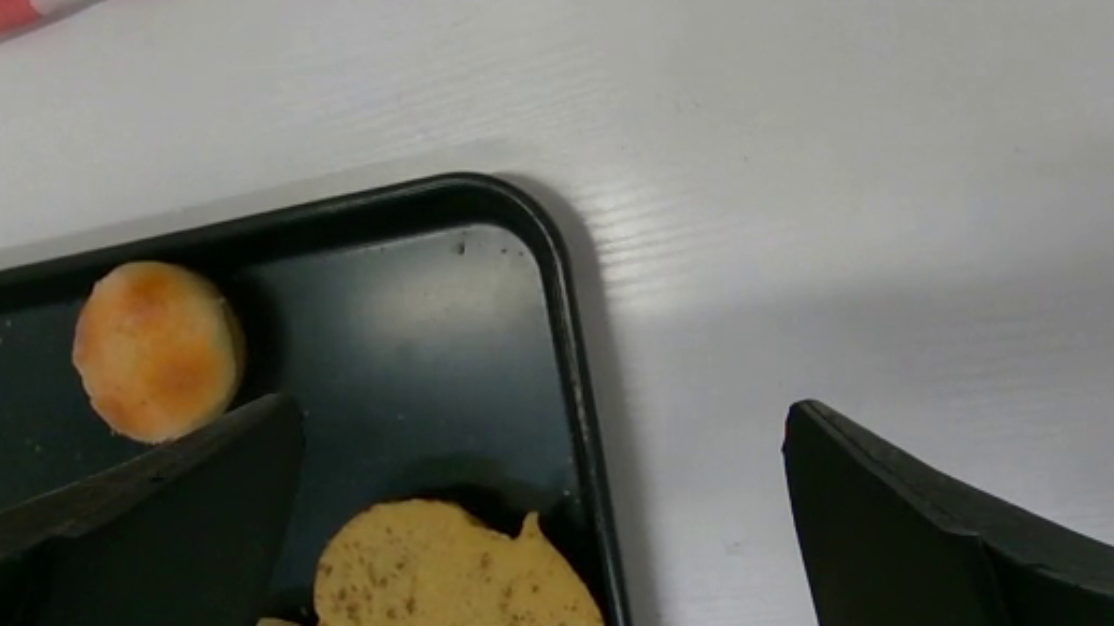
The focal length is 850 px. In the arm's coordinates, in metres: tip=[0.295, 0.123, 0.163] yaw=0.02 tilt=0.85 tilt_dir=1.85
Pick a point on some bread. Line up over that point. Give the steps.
Bread: pixel (454, 622)
Spot straight below the gripper: (676, 341)
Offset right in the picture ≈ -0.073 m
Offset up in the picture ≈ -0.099 m
Picture right, in the arm's axes = (cos(yaw), sin(yaw)) = (cos(0.02), sin(0.02)) = (1.000, 0.020)
Picture up, in the arm's axes = (-sin(yaw), cos(yaw)) = (-0.020, 1.000)
Move = offset right × picture right + offset up × picture up = -0.073 × (1.000, 0.020) + (-0.099) × (-0.020, 1.000) = (-0.071, -0.100) m
Goal = tip + move = (0.295, 0.123) + (-0.071, -0.100) = (0.224, 0.023) m
Distance to move = √((-0.071)² + (-0.100)²) = 0.123 m
Lined up already (within 0.02 m)? 0.123 ≥ 0.02, so no
